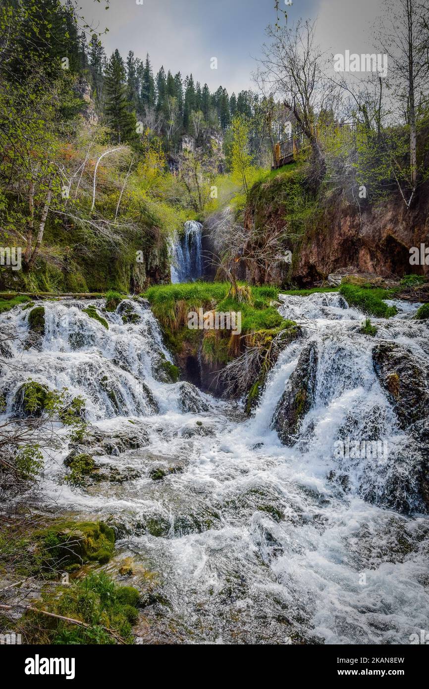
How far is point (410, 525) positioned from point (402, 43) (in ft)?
47.7

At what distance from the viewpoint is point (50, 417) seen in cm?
361

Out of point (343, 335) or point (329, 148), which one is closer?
point (343, 335)

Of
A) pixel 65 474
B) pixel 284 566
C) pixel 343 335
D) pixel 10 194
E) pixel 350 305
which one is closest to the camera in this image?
pixel 284 566

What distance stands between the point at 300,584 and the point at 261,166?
30459 mm

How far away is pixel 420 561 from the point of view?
3898 mm

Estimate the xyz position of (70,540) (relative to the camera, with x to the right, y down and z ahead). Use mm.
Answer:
(-1783, 2413, 3713)

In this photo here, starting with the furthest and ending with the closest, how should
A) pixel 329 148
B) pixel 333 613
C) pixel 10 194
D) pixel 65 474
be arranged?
pixel 329 148 → pixel 10 194 → pixel 65 474 → pixel 333 613

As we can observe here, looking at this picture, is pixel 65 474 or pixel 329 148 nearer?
pixel 65 474

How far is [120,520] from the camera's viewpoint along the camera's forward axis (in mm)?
4547

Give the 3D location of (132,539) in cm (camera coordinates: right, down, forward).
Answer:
(-118, 281, 433)

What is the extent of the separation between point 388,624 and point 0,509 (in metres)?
5.16

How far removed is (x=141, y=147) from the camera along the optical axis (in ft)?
92.0

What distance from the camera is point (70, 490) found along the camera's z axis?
536 cm

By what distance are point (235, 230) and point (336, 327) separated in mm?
10559

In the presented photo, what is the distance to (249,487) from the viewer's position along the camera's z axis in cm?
558

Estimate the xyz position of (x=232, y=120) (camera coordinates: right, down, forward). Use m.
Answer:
(1.21, -15.00, 20.12)

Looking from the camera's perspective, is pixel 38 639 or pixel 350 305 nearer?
pixel 38 639

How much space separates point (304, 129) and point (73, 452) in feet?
57.8

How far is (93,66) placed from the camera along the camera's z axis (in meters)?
49.1

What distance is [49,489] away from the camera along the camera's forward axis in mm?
5391

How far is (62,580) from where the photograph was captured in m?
3.23

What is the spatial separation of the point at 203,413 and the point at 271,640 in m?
6.68
